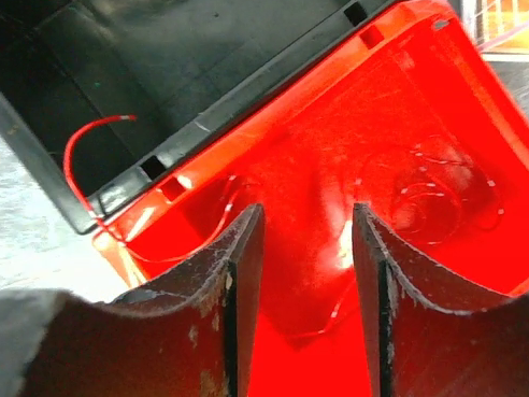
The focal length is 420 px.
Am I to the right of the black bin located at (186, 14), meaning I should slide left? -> yes
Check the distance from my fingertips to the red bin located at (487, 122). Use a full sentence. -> The red bin located at (487, 122) sits 10.1 cm from the gripper's fingertips.
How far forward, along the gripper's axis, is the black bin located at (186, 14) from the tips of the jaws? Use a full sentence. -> Moving straight along its axis, the tool tip reaches the level of the black bin located at (186, 14) after 11.9 cm.
